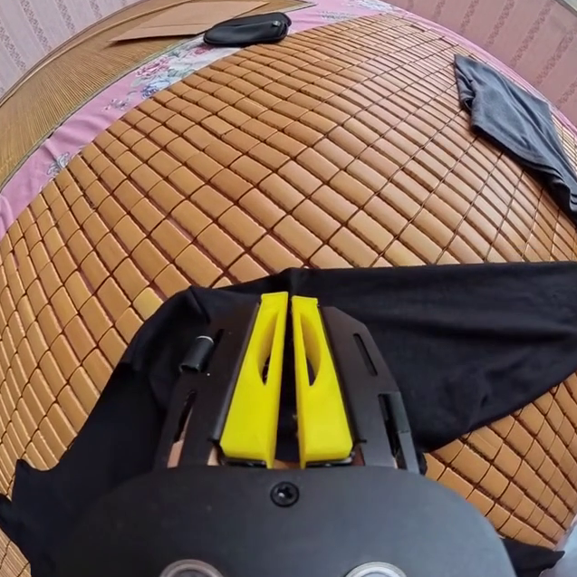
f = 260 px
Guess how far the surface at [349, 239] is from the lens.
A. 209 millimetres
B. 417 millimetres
A. 209 millimetres
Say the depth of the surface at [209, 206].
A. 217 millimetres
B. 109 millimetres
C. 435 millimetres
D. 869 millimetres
A. 217 millimetres
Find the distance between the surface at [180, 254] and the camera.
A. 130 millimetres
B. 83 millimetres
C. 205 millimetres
C. 205 millimetres
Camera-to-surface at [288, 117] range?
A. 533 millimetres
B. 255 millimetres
B. 255 millimetres
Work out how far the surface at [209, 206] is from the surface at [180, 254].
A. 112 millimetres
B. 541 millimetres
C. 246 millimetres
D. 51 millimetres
D. 51 millimetres
